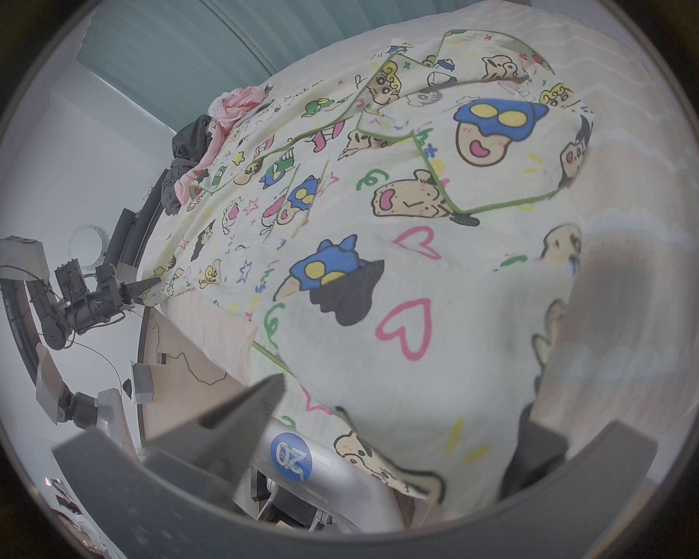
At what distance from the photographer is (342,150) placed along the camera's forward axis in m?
0.144

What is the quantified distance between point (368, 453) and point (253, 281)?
13.9 centimetres

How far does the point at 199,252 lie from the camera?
0.732ft

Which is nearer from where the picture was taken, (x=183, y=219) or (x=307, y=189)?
(x=307, y=189)

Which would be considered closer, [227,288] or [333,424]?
[333,424]

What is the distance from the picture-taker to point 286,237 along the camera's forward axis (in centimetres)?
13.6

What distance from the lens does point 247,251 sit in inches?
6.28

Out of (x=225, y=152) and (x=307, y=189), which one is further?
(x=225, y=152)

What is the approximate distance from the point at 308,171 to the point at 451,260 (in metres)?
0.149

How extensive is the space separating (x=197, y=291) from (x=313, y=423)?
217 mm

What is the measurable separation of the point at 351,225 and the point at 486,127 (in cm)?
10.3

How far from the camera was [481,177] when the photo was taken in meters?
0.083

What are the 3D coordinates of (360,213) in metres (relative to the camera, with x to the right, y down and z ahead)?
(0.007, -0.040, 0.110)

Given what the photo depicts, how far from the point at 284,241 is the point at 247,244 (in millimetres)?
56

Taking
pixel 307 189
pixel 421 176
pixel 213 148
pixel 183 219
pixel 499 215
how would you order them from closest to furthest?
pixel 499 215
pixel 421 176
pixel 307 189
pixel 183 219
pixel 213 148

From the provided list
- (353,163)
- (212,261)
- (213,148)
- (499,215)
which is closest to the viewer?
(499,215)

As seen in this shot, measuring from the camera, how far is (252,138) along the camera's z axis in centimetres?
24.0

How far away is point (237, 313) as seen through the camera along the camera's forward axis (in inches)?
5.83

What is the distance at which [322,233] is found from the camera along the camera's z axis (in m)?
0.116

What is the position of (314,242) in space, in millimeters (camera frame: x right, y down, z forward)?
(-22, -24, 115)

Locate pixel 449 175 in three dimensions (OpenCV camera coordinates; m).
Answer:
(0.057, -0.059, 0.091)

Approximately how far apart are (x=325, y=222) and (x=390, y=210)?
0.043 metres

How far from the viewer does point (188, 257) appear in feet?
0.790
